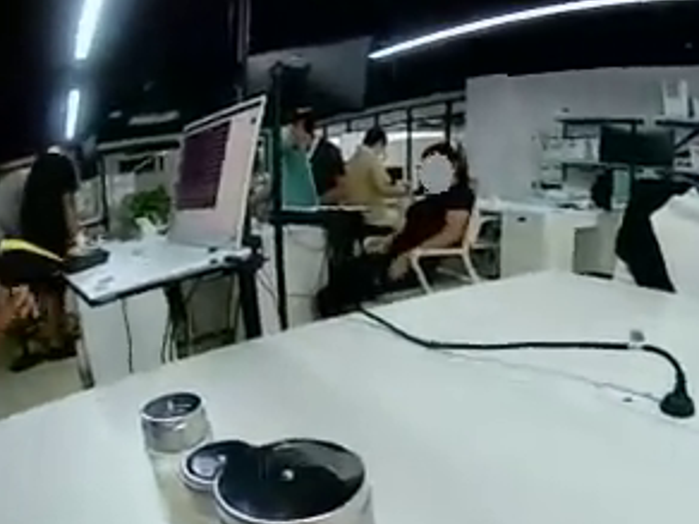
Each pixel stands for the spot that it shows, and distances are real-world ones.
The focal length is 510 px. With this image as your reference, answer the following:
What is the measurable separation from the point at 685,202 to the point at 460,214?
1.25 metres

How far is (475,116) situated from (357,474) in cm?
621.3

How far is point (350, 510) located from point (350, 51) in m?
2.12

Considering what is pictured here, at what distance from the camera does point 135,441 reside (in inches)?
17.30

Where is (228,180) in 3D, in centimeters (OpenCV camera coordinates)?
(-20.0, -13.8, 81.0)

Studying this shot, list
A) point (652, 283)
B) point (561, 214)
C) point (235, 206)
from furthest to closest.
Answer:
point (561, 214), point (652, 283), point (235, 206)

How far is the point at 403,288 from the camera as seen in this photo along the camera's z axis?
2240mm

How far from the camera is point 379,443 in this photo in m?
0.40

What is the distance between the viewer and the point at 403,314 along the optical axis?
0.81 m

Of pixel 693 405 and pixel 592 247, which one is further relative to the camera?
pixel 592 247

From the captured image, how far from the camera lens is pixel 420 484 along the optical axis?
0.34 metres

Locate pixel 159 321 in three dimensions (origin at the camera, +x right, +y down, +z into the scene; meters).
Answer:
(-0.860, 0.225, 2.151)

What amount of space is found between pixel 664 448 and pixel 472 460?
169 millimetres

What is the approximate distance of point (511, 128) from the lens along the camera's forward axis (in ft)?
18.24

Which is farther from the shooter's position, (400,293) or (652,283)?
(400,293)

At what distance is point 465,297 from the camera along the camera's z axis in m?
0.91

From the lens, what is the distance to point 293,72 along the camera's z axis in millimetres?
2040
